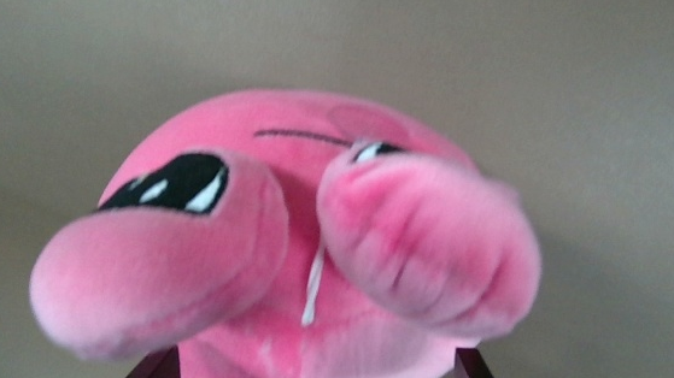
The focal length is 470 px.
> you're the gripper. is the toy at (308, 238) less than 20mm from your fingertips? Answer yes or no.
No.
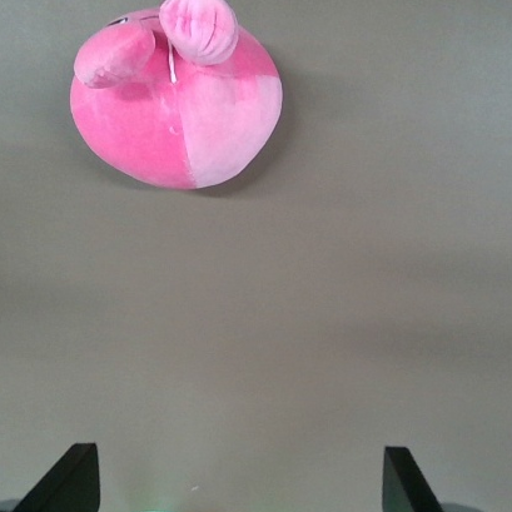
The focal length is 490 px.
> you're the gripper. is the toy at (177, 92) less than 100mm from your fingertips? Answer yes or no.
No.
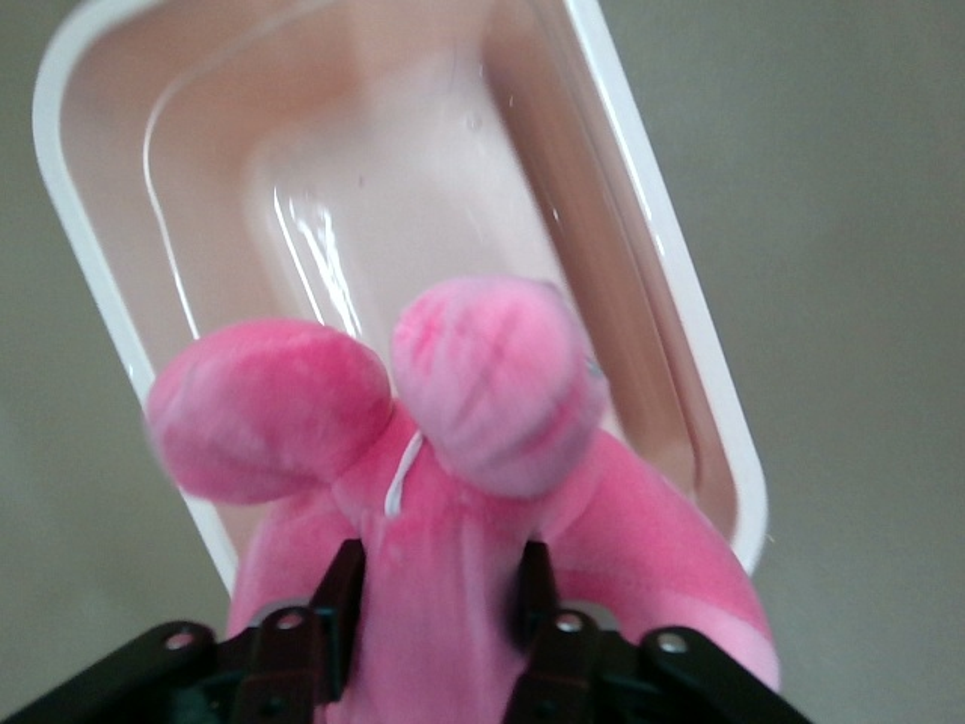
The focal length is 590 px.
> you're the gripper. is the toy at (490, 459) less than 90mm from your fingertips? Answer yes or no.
Yes.
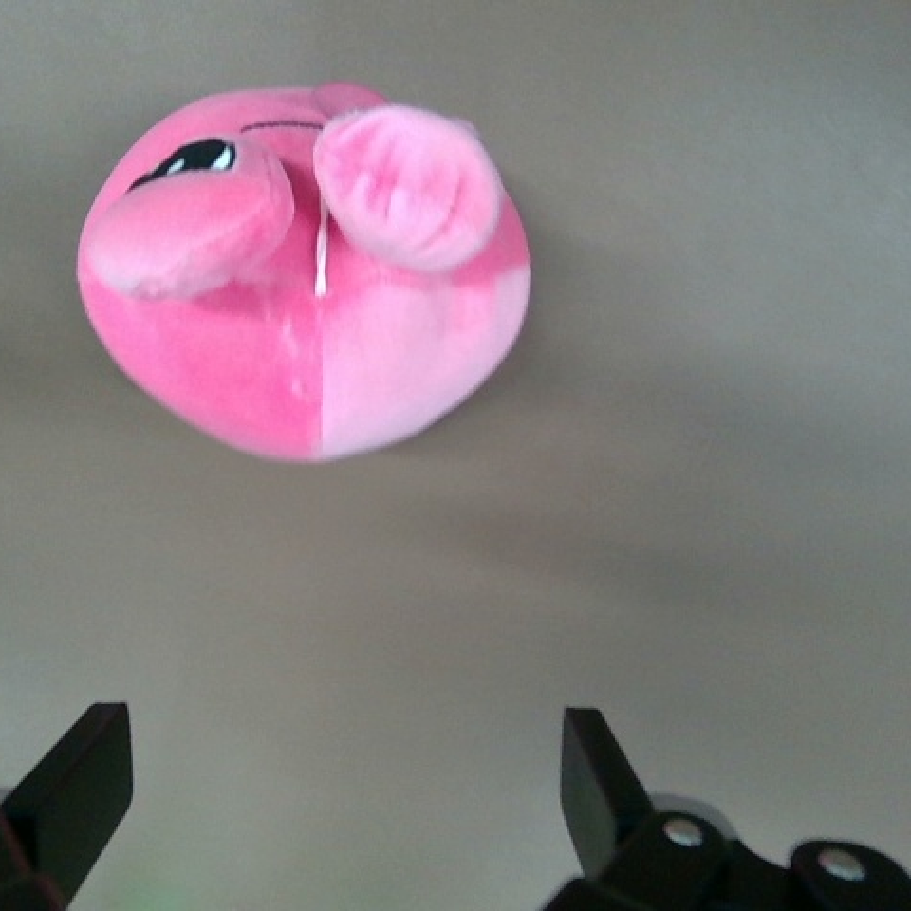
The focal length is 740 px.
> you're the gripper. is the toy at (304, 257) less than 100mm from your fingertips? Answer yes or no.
No.
